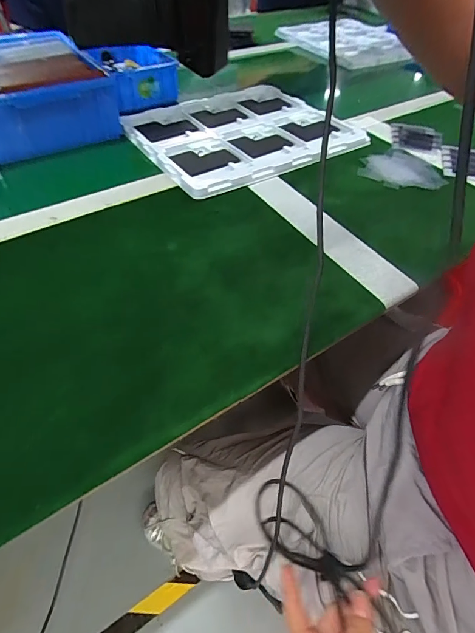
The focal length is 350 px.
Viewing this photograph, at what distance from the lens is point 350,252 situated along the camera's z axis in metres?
0.397

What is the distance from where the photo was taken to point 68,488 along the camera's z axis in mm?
237

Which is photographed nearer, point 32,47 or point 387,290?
point 387,290

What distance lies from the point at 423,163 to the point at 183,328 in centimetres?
45.6

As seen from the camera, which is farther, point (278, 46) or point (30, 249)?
point (278, 46)

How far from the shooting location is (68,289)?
0.343 meters

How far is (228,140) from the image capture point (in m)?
0.543

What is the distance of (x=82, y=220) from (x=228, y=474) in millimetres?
365

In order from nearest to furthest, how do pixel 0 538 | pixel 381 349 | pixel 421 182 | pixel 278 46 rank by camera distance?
pixel 0 538, pixel 421 182, pixel 381 349, pixel 278 46

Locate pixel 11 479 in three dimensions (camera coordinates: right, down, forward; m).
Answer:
(-0.156, 0.112, 0.240)

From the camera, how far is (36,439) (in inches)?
10.10

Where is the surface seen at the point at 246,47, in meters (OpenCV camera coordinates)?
(0.021, -0.646, 0.836)

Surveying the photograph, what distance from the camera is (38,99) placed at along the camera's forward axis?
456 mm

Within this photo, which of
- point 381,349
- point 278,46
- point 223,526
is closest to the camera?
point 223,526

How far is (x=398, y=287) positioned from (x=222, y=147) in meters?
0.346

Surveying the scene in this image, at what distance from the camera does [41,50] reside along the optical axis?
1.805 ft

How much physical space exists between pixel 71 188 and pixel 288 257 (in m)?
0.381

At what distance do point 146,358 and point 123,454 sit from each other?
79 millimetres

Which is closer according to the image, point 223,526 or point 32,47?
point 223,526

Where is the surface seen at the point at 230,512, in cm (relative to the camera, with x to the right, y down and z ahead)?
(-0.9, 24.0, 42.8)

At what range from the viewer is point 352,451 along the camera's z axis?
41.9 cm

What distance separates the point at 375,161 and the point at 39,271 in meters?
0.480

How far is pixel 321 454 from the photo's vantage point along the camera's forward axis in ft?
1.408
